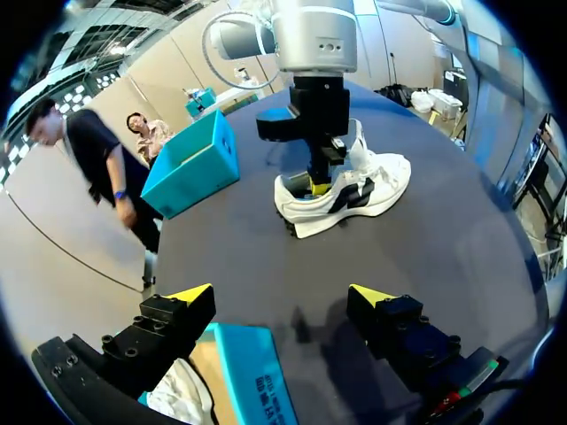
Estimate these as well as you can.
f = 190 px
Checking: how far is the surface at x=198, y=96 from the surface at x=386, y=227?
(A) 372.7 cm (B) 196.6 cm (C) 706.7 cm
B
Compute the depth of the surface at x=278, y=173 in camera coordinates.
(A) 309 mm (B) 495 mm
B
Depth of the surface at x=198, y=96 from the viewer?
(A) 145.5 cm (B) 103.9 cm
A
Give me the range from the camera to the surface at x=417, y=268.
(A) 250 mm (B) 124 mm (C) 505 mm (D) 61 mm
A
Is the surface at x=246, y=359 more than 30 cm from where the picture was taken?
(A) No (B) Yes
A
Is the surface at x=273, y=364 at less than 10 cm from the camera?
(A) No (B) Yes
A
